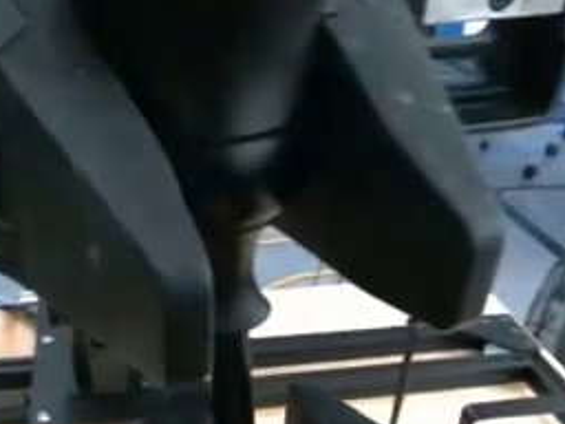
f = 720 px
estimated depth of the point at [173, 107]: 8.4 cm
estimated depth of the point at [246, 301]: 9.5 cm
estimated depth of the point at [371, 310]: 73.9 cm
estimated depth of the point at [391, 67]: 8.1 cm
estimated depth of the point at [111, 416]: 55.5 cm
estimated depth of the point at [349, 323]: 71.2 cm
